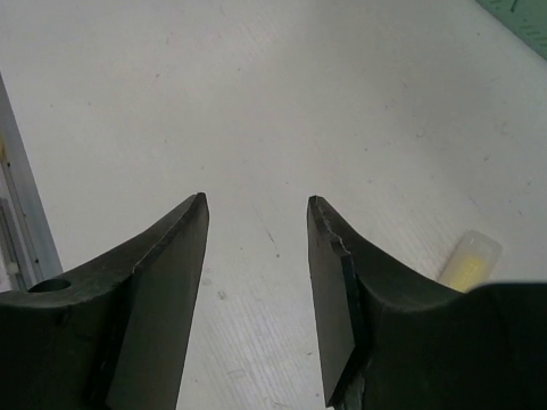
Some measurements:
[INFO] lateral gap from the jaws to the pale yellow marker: right 13.2 centimetres
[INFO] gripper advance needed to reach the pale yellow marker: 4.7 centimetres
